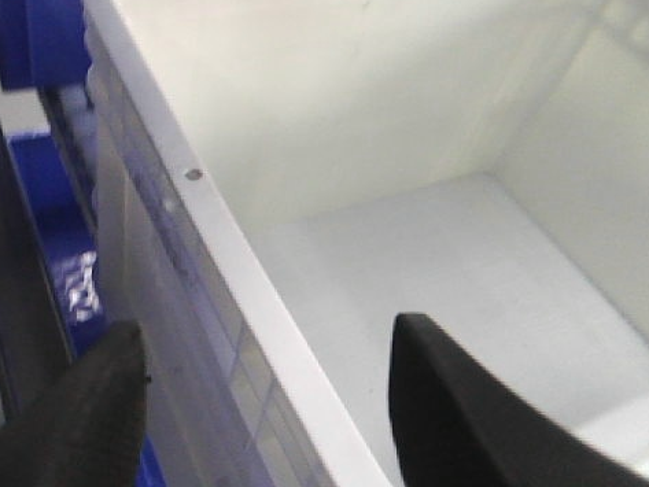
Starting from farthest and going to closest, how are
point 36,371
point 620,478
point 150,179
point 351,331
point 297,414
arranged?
point 351,331 > point 36,371 > point 150,179 > point 297,414 > point 620,478

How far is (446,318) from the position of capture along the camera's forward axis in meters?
0.518

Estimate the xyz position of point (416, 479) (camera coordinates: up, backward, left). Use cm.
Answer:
(-3.7, -11.0, -1.4)

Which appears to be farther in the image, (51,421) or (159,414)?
(159,414)

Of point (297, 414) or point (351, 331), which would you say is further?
point (351, 331)

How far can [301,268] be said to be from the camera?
502 mm

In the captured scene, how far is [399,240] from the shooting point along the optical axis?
1.716ft

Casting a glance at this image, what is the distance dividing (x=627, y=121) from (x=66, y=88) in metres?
0.438

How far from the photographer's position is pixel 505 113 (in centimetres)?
53.1

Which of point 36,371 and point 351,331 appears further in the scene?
point 351,331

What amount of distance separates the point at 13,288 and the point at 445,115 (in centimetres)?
32.1

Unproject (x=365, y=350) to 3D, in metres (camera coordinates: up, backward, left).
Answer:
(-0.074, -0.476, -0.028)

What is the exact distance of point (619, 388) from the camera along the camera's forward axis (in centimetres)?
48.6

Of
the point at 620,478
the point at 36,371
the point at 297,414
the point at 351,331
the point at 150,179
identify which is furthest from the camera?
the point at 351,331

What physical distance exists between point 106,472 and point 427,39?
383mm

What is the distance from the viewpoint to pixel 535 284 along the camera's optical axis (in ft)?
1.722

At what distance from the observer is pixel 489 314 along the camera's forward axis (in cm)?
51.6

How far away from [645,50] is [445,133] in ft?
0.463

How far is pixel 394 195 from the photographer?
1.803ft

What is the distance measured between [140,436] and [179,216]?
0.135m

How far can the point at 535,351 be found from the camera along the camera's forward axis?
507 millimetres

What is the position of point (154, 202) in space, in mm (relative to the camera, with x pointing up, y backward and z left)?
(16, -270, 69)

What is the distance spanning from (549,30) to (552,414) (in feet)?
0.855
